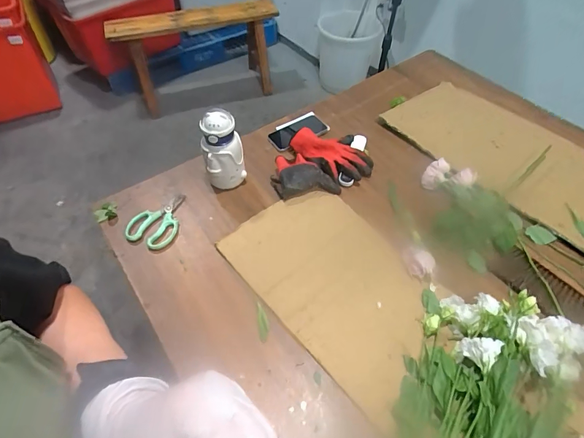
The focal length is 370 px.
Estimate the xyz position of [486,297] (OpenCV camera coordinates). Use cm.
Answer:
(31.4, 12.7, 59.1)

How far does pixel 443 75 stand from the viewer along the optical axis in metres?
1.044

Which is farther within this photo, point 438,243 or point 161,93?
point 161,93

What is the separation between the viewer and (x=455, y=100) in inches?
38.28

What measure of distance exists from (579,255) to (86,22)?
2.065 meters

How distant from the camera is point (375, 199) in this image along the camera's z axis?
2.715ft

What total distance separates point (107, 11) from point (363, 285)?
170.4 centimetres

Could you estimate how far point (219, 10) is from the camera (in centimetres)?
171.3

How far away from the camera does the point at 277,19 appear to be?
6.861ft

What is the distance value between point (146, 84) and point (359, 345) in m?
1.902

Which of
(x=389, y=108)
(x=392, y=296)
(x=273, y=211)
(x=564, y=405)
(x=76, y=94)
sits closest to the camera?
(x=564, y=405)

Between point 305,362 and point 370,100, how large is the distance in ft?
2.358

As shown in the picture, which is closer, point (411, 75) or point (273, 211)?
point (273, 211)

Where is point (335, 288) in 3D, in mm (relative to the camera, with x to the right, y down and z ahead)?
(80, 128, 676)

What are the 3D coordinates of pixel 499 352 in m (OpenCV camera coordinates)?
(0.305, 0.196, 0.537)

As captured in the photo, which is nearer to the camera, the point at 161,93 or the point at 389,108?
the point at 389,108

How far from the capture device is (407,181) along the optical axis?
842mm

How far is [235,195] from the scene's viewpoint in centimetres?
85.9

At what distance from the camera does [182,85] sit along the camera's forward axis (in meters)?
2.277

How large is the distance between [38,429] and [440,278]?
24.60 inches

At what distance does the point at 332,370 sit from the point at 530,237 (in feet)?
1.610

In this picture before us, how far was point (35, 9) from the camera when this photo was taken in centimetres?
196.9

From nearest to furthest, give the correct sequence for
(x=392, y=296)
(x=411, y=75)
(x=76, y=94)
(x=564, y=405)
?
(x=564, y=405) → (x=392, y=296) → (x=411, y=75) → (x=76, y=94)
